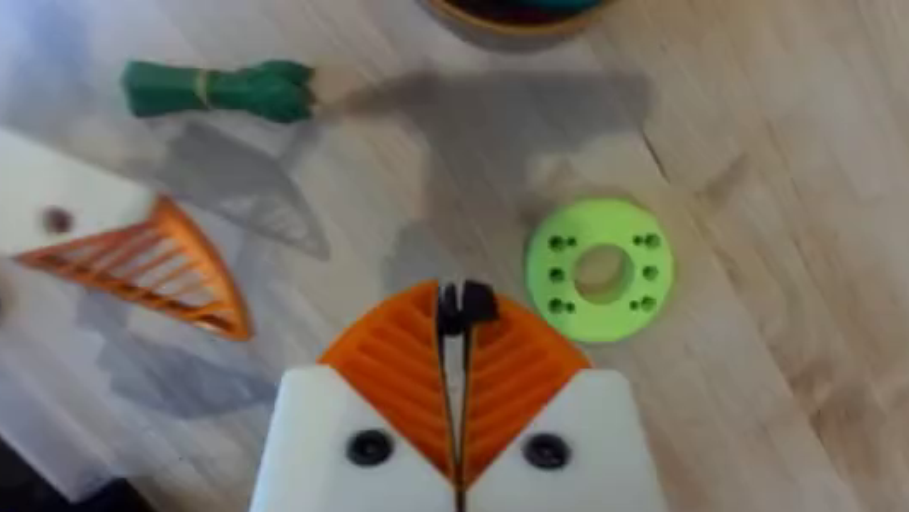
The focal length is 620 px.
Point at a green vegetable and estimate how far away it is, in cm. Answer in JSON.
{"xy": [219, 89], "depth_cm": 33.3}
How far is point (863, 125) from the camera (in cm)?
38.5
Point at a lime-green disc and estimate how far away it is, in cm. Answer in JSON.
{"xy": [601, 270], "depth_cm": 39.4}
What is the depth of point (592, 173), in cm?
38.3
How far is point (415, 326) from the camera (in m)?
0.17
